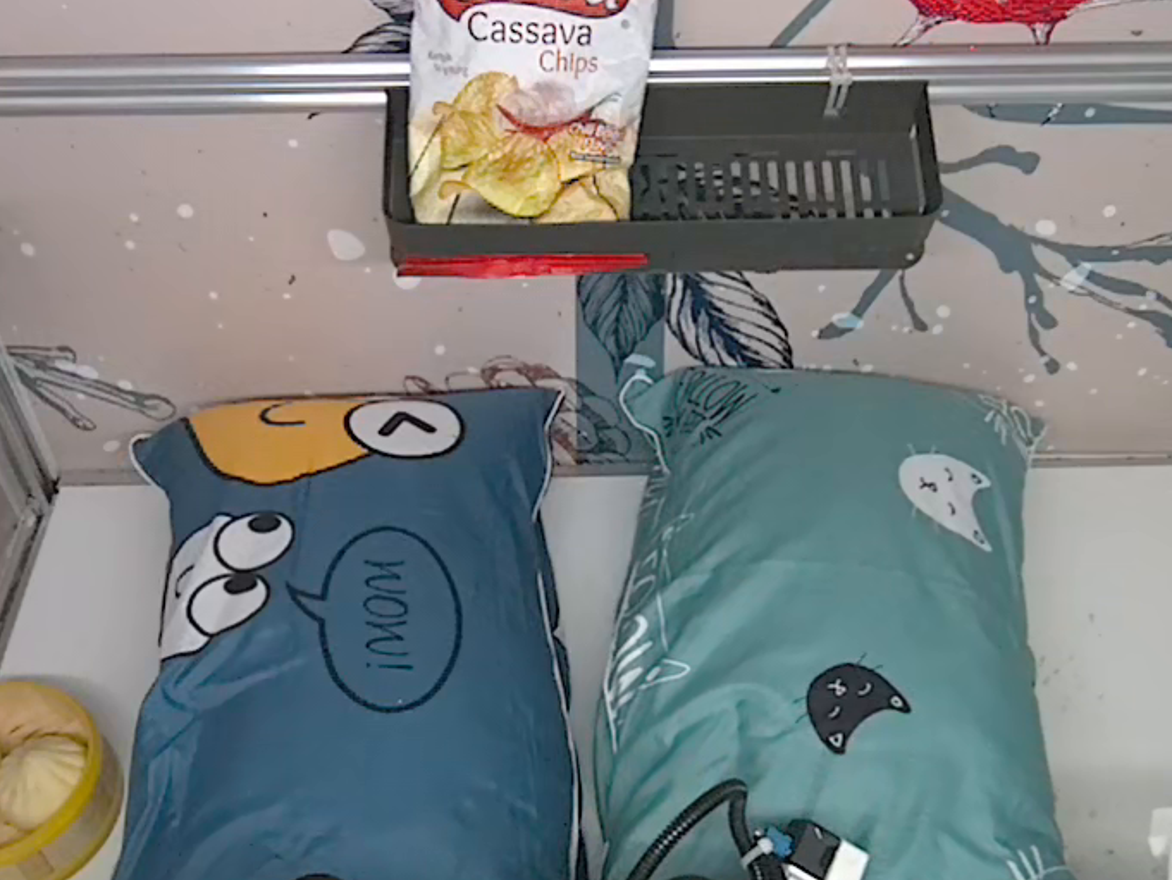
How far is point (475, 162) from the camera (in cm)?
89.4
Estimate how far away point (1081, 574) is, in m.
1.20
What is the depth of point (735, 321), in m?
1.17
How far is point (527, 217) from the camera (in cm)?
88.4
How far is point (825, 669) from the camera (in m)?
0.88
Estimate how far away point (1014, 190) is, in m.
1.05
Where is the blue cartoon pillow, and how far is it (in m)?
(348, 672), 0.901 m
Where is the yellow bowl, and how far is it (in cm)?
(4, 791), 94.5 cm
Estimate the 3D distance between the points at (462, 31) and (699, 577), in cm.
42.6
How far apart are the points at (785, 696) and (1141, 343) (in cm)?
57.6
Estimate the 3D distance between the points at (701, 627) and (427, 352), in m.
0.42
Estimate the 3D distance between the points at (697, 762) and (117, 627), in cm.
55.6
